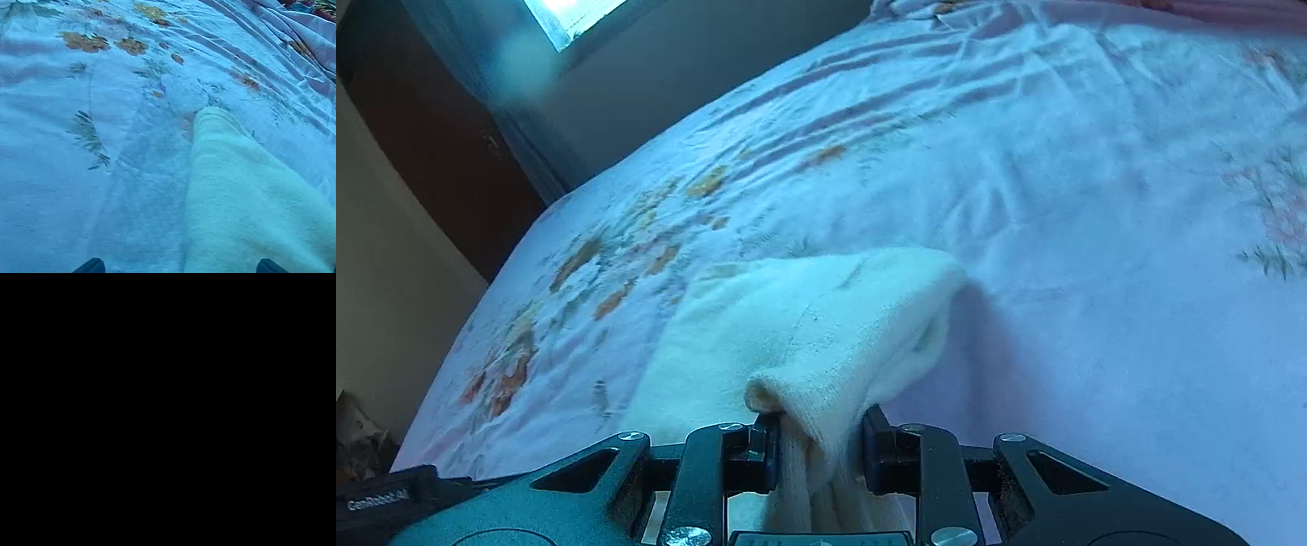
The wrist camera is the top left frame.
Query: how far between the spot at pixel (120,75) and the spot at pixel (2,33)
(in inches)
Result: Looks like 5.6 in.
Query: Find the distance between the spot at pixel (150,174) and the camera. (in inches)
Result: 9.5 in.
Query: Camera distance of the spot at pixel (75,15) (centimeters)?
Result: About 36.5 cm.
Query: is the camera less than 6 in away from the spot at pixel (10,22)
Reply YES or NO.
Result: NO
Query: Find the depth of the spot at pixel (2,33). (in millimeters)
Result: That's 276 mm.
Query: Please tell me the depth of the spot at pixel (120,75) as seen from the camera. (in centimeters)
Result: Roughly 31.2 cm from the viewpoint.
